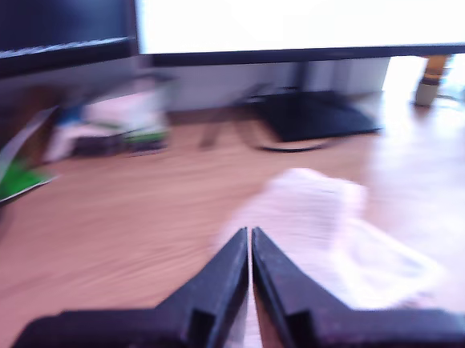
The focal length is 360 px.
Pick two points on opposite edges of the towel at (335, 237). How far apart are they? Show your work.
True size ~ 18.5 cm
Edge pixels: (247, 202), (439, 280)
Size in pixels = sqrt((439 - 247)**2 + (280 - 202)**2) = 207 px
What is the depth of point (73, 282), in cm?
28.3
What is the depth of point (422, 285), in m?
0.29
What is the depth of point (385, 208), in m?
0.39
